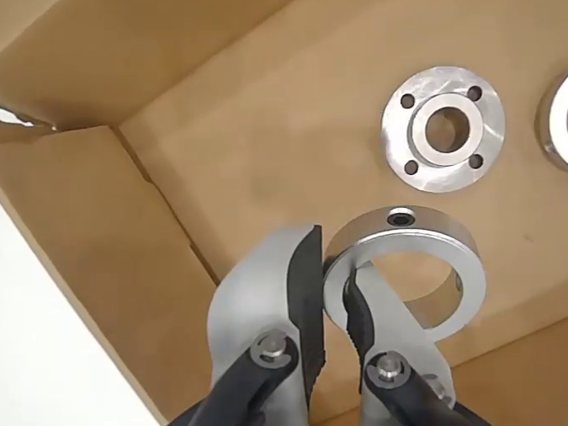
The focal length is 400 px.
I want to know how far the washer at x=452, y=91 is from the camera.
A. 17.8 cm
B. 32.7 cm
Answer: A
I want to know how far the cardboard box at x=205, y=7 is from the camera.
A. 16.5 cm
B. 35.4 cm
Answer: A
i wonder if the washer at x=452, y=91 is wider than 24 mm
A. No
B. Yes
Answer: B
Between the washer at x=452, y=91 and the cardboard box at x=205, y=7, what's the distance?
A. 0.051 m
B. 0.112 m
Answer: B
